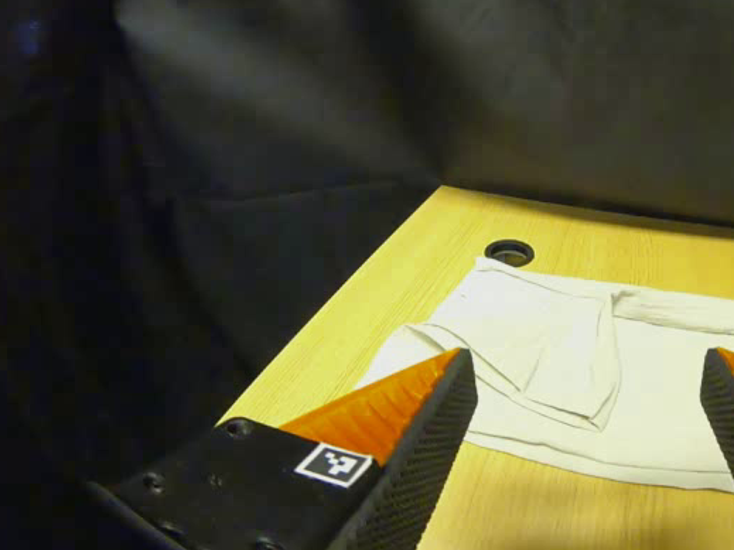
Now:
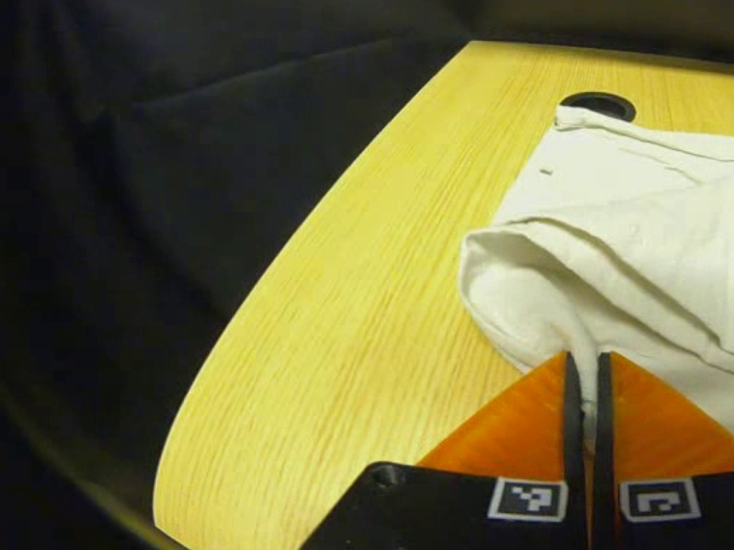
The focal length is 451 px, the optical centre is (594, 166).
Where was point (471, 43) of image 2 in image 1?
[440, 188]
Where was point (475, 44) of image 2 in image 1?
[443, 189]
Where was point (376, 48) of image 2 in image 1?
[371, 186]
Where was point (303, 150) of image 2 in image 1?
[317, 246]
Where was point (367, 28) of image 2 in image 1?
[365, 172]
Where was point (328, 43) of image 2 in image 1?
[339, 178]
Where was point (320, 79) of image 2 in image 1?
[332, 201]
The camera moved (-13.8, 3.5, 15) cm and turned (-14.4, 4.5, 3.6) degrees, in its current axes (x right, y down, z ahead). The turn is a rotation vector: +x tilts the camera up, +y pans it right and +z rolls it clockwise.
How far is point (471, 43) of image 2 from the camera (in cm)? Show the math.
Match in image 1: (440, 188)
Lens distortion: too large to triangulate
Estimated depth ≈ 40.3 cm
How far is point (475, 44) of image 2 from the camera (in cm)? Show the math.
Match in image 1: (443, 189)
Lens distortion: too large to triangulate
Estimated depth ≈ 40.6 cm
